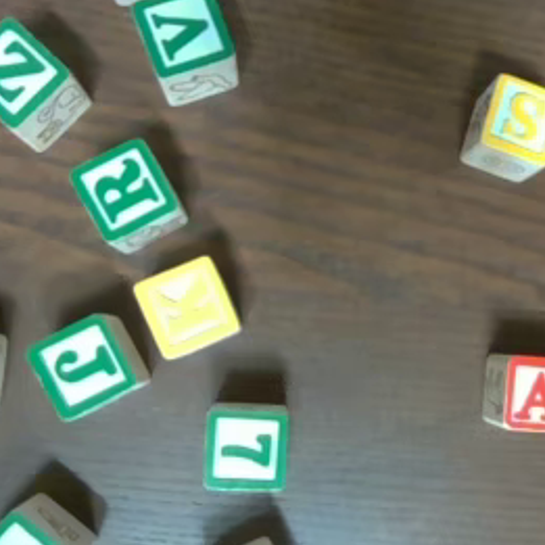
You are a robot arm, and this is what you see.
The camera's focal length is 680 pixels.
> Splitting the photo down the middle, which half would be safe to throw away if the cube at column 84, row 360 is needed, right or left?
Right.
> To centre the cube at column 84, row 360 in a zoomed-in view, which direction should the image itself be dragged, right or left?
Right.
